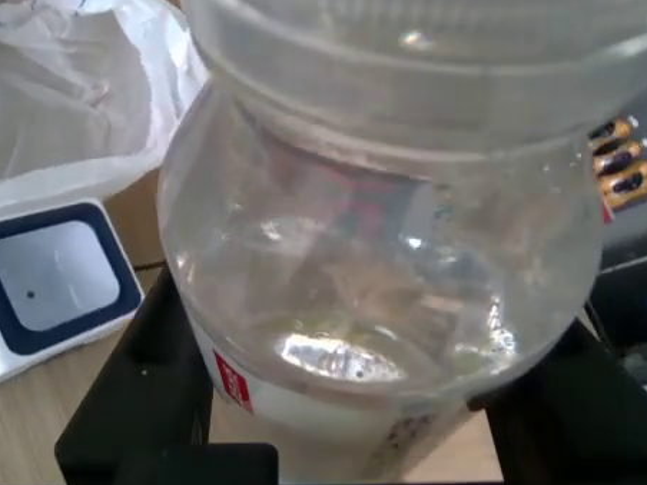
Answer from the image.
Q1. How far does the camera sit from point [25, 149]? Use a full sentence.
A1. The estimated depth of point [25, 149] from the camera is 36.3 cm.

Q2. From this vantage point, how far off is point [66, 394]? Use a full sentence.
A2. From the lens, point [66, 394] is about 32.3 cm away.

Q3. How far away does point [16, 321] sit from the point where this was shot? Use a full sentence.
A3. The range from the camera to point [16, 321] is 26.6 cm.

Q4. How far off is point [43, 372] from point [25, 149]? Use a full sentence.
A4. As the crow flies, point [25, 149] to point [43, 372] is 18.0 cm.

Q5. In this picture, how far from the camera is point [128, 42]? Use a full sentence.
A5. From the viewpoint of this photo, point [128, 42] is 38.9 cm away.

Q6. Checking: how far is point [172, 113] from my camera right now? Use a full sentence.
A6. Looking through the camera, point [172, 113] is about 37.3 cm away.

